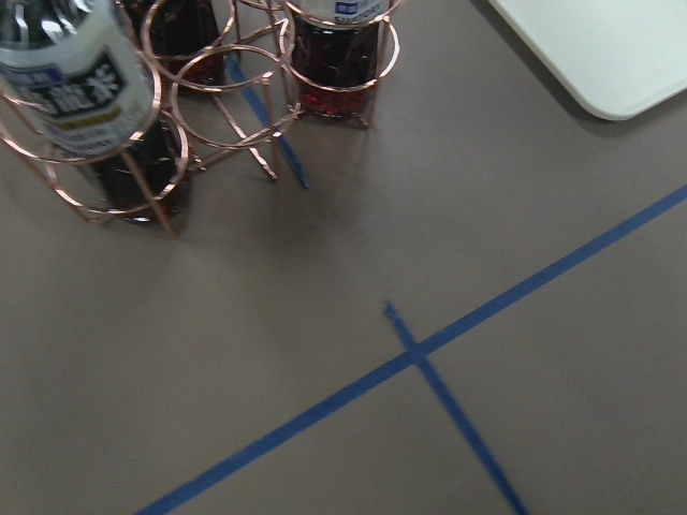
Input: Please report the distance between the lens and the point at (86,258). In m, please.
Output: About 0.384 metres
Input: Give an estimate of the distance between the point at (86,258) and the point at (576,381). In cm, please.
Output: About 36.8 centimetres
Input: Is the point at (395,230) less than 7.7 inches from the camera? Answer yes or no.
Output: No
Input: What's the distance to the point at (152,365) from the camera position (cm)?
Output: About 35.4 centimetres
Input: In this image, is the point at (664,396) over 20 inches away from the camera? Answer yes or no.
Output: No
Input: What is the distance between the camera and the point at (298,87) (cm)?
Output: About 39.9 centimetres
